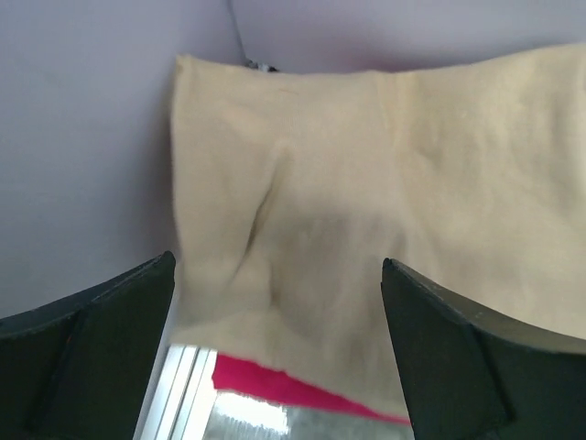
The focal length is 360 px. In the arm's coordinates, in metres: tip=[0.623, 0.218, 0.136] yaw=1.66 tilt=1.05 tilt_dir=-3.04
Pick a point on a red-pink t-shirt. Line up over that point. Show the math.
Red-pink t-shirt: pixel (276, 386)
Where the gripper would land: (287, 271)
Offset right in the image ≈ -0.009 m
Offset up in the image ≈ -0.075 m
Image right, in the arm's axes = (cos(yaw), sin(yaw)) = (cos(1.66), sin(1.66)) = (-0.089, 0.996)
Image up, in the arm's axes = (-sin(yaw), cos(yaw)) = (-0.996, -0.089)
Move = offset right × image right + offset up × image up = -0.009 × (-0.089, 0.996) + (-0.075) × (-0.996, -0.089) = (0.076, -0.002) m
Goal = tip + move = (0.623, 0.218) + (0.076, -0.002) = (0.699, 0.216) m
Distance to move = √(0.076² + (-0.002)²) = 0.076 m
Lined up before moving (within 0.02 m)? 0.076 ≥ 0.02, so no
